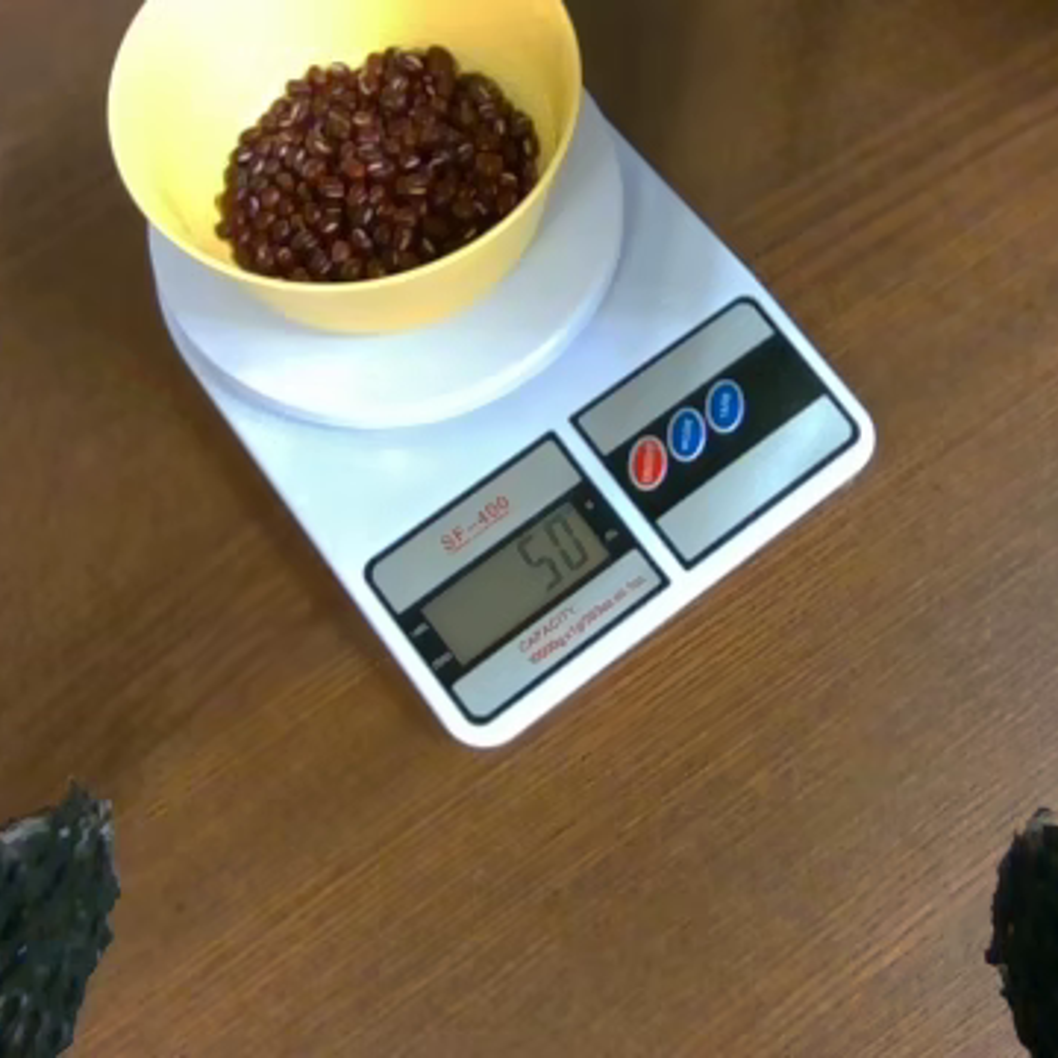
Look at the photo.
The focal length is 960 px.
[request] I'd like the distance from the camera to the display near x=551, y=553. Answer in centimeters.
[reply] around 27.1 centimeters
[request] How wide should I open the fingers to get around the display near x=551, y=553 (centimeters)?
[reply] around 2.1 centimeters
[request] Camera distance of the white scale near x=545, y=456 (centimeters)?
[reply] around 27.6 centimeters
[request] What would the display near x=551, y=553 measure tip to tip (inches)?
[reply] around 2.0 inches
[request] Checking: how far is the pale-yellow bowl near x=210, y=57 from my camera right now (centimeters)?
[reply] around 26.6 centimeters
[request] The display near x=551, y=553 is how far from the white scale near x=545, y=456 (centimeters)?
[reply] around 2.8 centimeters
